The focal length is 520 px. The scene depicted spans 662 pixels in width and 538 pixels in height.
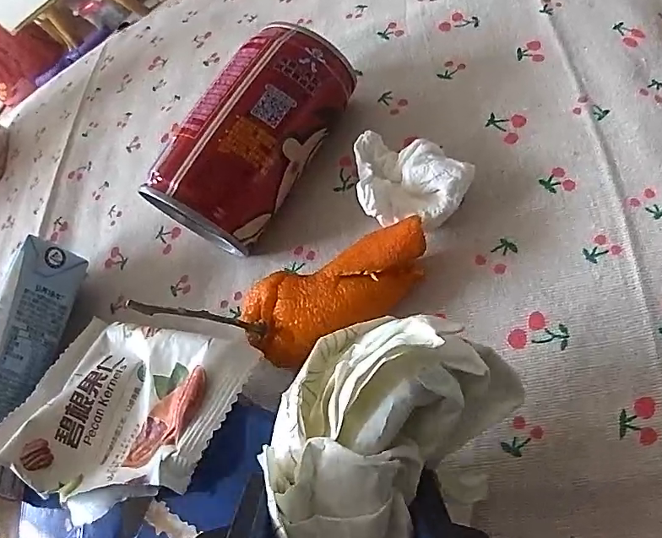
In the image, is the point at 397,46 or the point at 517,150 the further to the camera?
the point at 397,46

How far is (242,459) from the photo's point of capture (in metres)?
0.146

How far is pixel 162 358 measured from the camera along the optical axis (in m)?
0.170

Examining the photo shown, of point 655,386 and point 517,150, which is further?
point 517,150

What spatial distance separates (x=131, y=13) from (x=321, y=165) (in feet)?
4.082

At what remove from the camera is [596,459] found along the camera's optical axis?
125 millimetres

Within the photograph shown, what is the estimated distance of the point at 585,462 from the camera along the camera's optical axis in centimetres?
12.6

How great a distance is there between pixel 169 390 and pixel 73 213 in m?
0.176

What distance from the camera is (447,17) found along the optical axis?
223 mm

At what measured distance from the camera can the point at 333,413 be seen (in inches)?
4.01

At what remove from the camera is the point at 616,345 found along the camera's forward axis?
13.6 centimetres

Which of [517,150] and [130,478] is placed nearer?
[130,478]

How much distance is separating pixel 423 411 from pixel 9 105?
1.684 meters

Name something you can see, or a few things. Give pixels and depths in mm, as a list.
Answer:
- milk carton [18,345]: 200 mm
- crumpled white paper wad [382,404]: 101 mm
- small tissue [411,176]: 173 mm
- pecan wrapper [128,412]: 171 mm

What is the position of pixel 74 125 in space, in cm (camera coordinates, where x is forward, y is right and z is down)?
(33.0, -18.0, -10.8)

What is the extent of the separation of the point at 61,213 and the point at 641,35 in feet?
1.056

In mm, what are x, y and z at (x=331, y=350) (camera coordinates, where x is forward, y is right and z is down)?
(116, 0, 18)

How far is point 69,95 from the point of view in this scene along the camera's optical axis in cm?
35.8
